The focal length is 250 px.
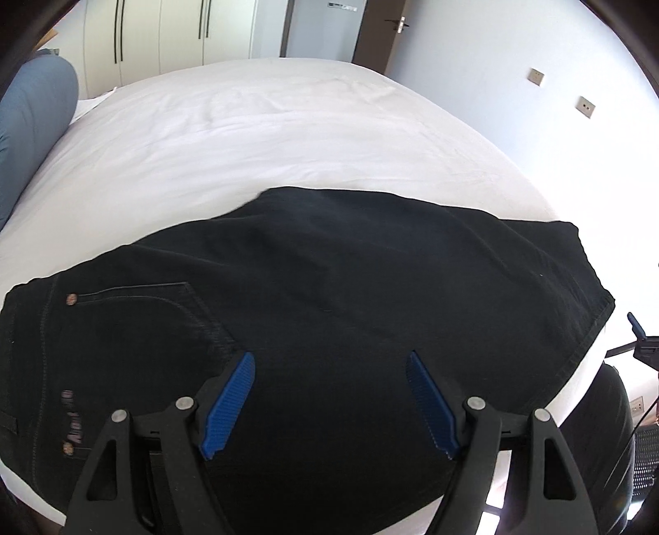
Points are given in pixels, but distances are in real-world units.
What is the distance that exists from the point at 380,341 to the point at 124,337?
0.168 meters

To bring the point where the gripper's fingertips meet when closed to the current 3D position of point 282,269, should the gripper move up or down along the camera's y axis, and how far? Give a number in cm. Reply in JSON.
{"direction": "up", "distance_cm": 4.4}

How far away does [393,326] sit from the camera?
0.159m

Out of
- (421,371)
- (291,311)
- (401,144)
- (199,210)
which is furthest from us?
(401,144)

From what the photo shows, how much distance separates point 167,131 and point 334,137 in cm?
26.4

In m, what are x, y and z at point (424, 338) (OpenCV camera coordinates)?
(0.063, 0.037, 0.157)

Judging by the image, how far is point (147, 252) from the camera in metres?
0.152

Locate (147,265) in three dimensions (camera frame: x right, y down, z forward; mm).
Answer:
(-133, -13, 149)

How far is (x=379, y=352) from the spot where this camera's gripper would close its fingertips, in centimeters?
3.6

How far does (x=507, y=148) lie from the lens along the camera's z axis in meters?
1.038

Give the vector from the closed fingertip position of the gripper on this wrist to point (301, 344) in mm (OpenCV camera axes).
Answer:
(-16, 0, 11)

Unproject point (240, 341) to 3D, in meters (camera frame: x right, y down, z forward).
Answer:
(-0.052, 0.034, 0.137)

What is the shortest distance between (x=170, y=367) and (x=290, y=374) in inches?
2.84

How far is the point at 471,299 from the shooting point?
0.594ft

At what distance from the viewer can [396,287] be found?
175 mm

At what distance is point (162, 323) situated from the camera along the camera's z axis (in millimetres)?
132

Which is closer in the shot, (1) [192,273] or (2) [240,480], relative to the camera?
(2) [240,480]

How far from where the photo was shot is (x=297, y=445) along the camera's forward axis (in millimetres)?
111

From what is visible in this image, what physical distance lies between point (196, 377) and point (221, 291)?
5.7cm

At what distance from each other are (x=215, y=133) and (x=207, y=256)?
0.780 feet

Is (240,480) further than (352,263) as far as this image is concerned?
No

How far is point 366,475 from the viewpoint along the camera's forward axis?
0.105 metres

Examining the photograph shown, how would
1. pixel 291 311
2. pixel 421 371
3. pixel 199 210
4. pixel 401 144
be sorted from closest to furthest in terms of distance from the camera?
1. pixel 421 371
2. pixel 291 311
3. pixel 199 210
4. pixel 401 144

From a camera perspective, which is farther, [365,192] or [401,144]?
[401,144]

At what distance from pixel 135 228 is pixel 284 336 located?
0.184 meters

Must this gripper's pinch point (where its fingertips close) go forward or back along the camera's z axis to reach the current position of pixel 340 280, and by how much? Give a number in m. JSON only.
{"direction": "forward", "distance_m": 0.038}

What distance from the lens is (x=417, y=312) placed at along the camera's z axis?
16.7 cm
